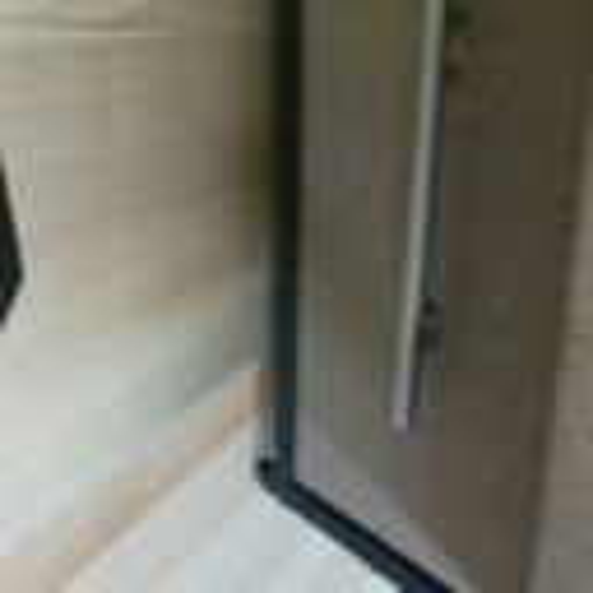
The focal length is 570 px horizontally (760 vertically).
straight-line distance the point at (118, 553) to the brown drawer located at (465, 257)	0.249 m
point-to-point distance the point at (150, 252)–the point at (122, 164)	0.043 m
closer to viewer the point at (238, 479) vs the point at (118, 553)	The point at (118, 553)
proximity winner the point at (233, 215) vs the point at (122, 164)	The point at (122, 164)
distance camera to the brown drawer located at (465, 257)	0.340 m
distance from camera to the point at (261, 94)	0.384 m
